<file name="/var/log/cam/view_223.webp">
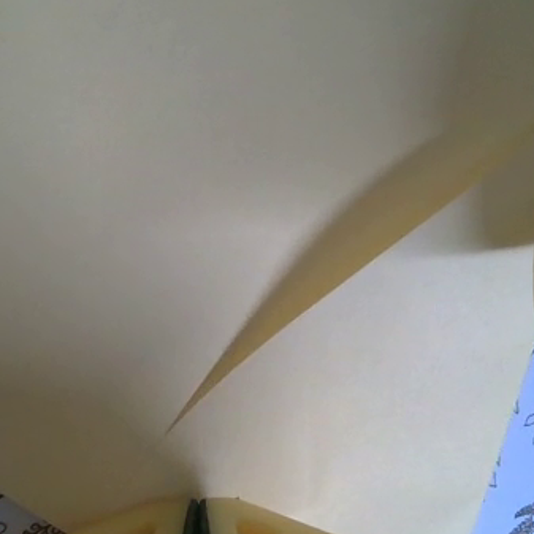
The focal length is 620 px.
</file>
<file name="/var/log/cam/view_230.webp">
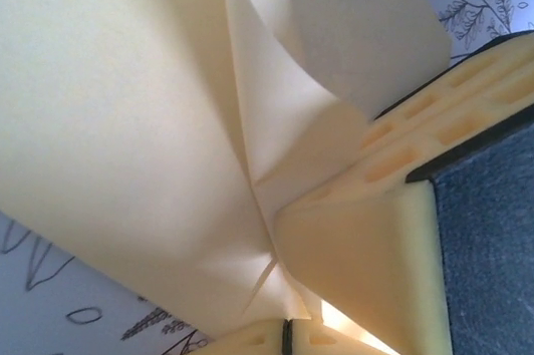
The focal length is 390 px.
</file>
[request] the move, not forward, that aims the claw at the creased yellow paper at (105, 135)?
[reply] Left: 31 millimeters / up: 52 millimeters.
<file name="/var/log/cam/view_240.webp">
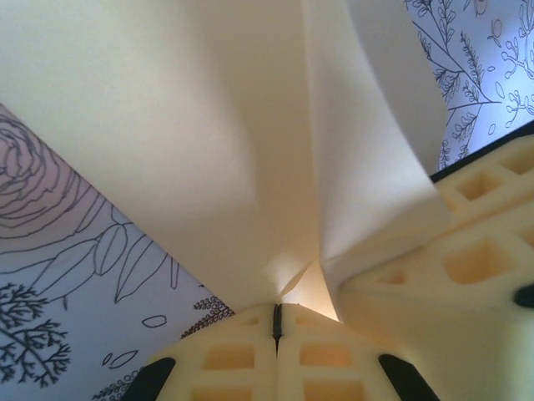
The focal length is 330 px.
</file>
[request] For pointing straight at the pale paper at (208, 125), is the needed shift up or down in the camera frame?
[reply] Up.
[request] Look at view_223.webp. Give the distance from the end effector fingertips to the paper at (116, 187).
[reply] 52 millimeters.
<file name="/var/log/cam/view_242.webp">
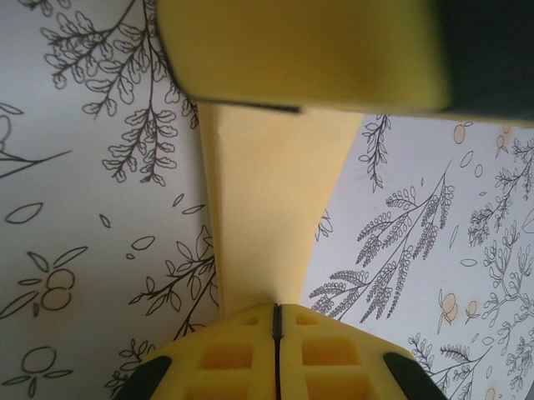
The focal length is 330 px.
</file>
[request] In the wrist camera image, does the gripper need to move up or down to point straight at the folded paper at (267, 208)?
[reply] Up.
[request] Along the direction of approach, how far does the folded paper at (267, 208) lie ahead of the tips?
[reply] 12 millimeters.
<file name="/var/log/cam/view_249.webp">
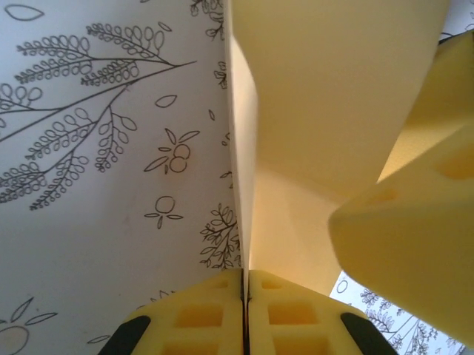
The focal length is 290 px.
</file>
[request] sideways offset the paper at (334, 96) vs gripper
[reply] Right: 30 millimeters.
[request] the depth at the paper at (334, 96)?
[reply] 96 millimeters.
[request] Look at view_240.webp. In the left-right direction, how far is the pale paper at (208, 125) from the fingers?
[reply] Left: 15 millimeters.
